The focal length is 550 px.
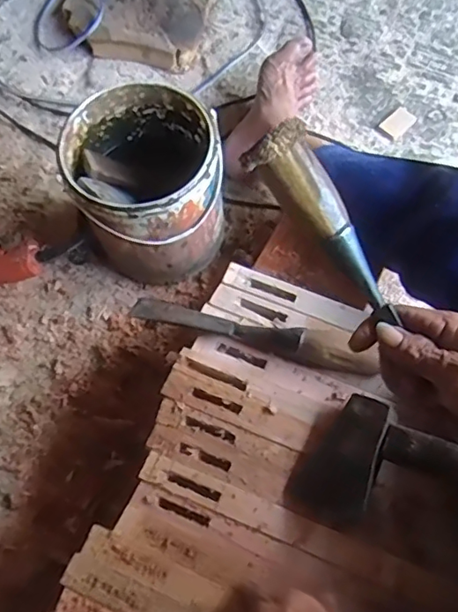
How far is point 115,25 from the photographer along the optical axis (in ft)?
3.10

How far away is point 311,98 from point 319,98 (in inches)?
0.81

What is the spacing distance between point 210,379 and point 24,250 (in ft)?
1.02

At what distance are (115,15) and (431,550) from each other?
91.7 centimetres

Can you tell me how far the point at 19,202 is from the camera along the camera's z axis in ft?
2.76

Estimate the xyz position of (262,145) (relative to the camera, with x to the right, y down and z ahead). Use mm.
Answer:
(23, -105, 370)

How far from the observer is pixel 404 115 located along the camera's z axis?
884 mm

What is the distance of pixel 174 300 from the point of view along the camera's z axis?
776 millimetres

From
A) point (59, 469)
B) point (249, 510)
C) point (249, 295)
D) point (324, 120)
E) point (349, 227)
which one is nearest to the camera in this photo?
point (349, 227)

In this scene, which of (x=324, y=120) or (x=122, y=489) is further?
(x=324, y=120)

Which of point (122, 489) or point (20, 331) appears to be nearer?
point (122, 489)

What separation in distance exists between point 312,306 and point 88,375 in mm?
315

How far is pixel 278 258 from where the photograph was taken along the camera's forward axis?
71.7 cm

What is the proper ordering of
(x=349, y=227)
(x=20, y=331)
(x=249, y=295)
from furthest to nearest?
(x=20, y=331), (x=249, y=295), (x=349, y=227)

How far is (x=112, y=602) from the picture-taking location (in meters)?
0.49

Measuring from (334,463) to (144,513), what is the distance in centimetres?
18.8

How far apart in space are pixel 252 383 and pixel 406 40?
2.334ft

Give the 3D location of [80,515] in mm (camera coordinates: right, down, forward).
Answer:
(-174, 248, 656)

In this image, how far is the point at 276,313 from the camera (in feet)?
1.99

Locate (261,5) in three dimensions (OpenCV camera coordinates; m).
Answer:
(0.059, -0.526, 1.007)

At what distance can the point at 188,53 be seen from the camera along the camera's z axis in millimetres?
939

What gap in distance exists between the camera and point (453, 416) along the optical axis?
1.262 feet
